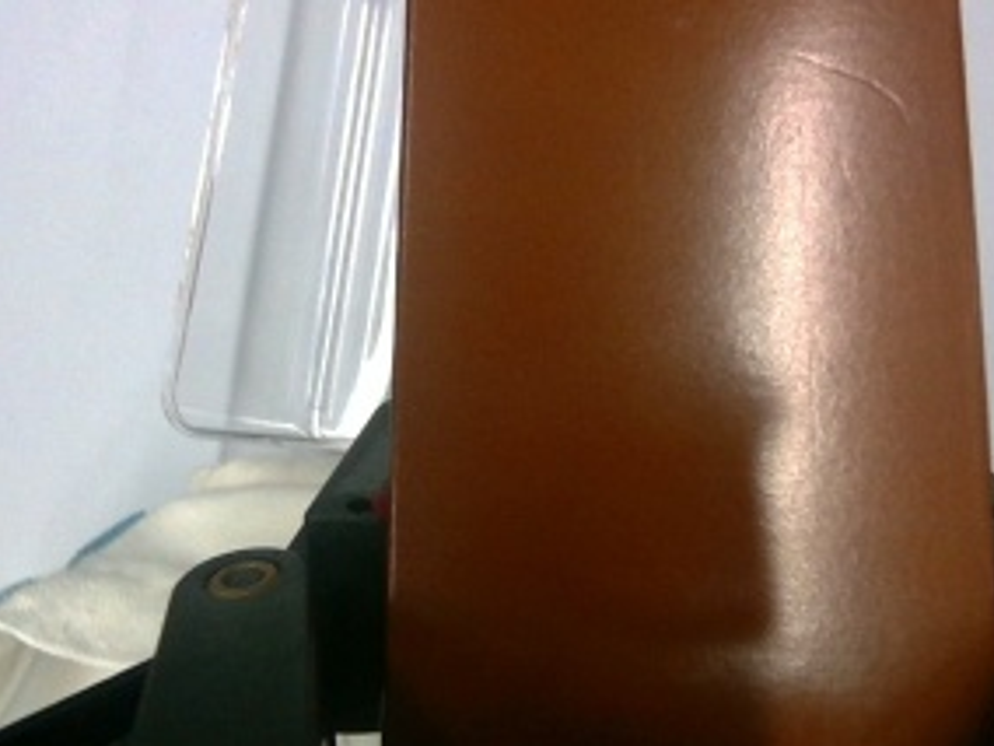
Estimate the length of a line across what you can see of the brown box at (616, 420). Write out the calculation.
Real span: about 5.6 cm
Edge pixels: (400, 420), (985, 420)
Apparent span = 985 - 400 = 585 px
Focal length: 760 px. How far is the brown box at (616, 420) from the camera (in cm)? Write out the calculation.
Distance = focal length * real span / apparent span = 760 * 5.6 / 585 = 7.3 cm
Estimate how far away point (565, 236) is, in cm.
7.3
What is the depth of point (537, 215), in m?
0.07
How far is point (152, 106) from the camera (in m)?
0.29
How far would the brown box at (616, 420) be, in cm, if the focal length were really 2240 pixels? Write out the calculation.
Distance = focal length * real span / apparent span = 2240 * 5.6 / 585 = 21.4 cm
